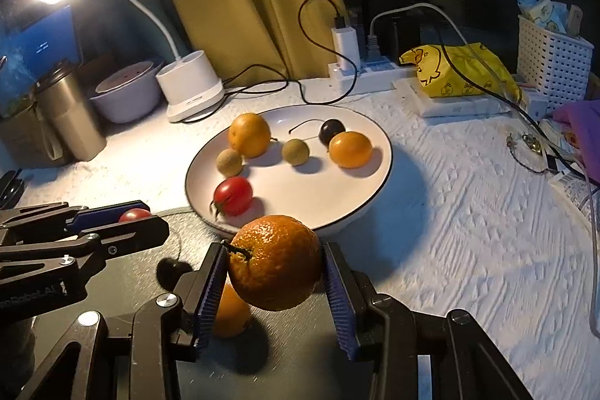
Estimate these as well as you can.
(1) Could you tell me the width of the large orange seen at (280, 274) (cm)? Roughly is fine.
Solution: 4
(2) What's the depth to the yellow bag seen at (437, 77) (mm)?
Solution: 248
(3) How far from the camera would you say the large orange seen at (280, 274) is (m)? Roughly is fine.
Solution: 0.10
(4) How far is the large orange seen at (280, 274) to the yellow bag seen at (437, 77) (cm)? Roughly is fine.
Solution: 28
